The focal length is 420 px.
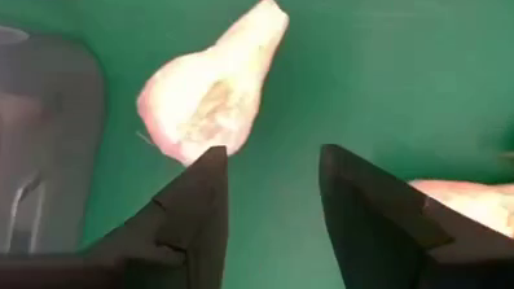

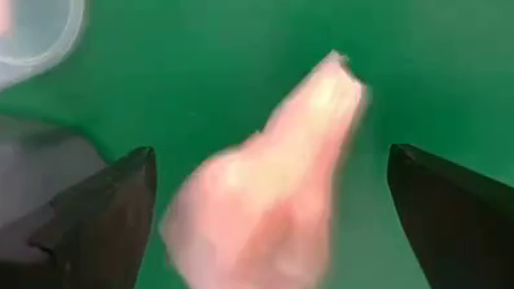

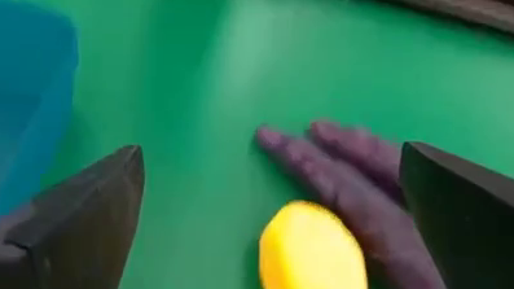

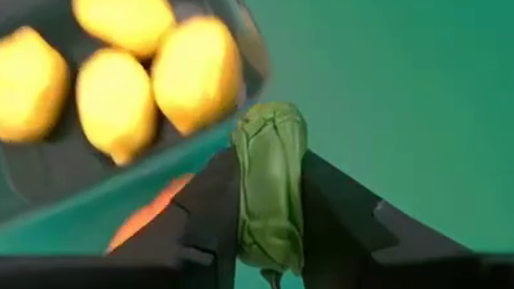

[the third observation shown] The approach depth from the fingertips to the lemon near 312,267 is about 65 mm.
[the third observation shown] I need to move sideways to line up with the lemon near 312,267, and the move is 31 mm to the right.
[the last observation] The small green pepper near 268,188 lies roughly 19 mm from the fingertips.
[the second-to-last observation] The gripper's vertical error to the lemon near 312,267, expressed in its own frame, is 92 mm down.
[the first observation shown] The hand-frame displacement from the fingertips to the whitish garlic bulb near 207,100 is 17 mm to the left, 3 mm up and 41 mm forward.
